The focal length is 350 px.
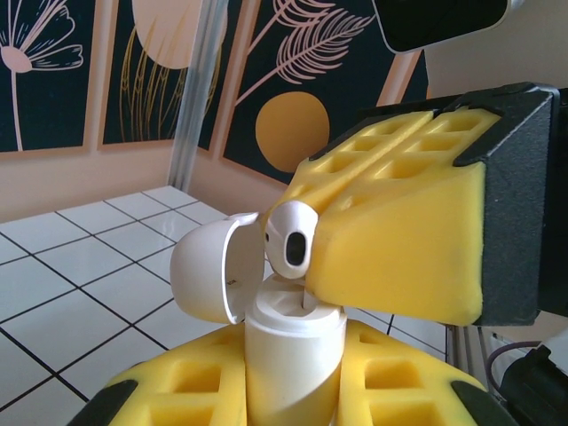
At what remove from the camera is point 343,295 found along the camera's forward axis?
2.86 inches

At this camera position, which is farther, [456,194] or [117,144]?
[117,144]

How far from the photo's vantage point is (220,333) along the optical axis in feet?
0.262

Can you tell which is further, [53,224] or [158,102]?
[158,102]

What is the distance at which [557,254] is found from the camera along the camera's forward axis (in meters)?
0.102

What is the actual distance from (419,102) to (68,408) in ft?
1.297

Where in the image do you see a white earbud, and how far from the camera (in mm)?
[290, 238], 71 mm

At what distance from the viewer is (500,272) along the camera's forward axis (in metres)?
0.075

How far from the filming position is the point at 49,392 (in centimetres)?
33.9

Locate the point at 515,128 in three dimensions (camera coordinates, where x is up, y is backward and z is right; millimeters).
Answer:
(18, -73, 49)

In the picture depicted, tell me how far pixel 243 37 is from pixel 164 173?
14.69 inches

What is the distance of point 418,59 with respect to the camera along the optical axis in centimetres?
65.1

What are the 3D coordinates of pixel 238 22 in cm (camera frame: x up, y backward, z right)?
(42.3, -76.7, -9.7)

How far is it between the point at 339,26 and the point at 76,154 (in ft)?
1.832

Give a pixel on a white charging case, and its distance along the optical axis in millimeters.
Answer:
(293, 355), 64 millimeters

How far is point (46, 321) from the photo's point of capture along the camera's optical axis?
41.1 cm

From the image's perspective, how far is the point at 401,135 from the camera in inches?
3.76

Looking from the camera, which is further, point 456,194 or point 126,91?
point 126,91

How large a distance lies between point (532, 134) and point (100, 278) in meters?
0.545
